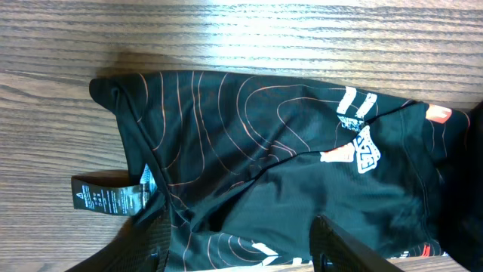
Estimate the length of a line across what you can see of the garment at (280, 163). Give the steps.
Physical span ≈ 29.1 cm
Opposite edges: (129, 174), (456, 152)
Span in pixels = √((456 − 129)² + (174 − 152)²) = 328 px
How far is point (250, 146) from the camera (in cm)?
17.1
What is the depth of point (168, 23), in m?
0.153
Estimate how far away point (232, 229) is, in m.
0.207
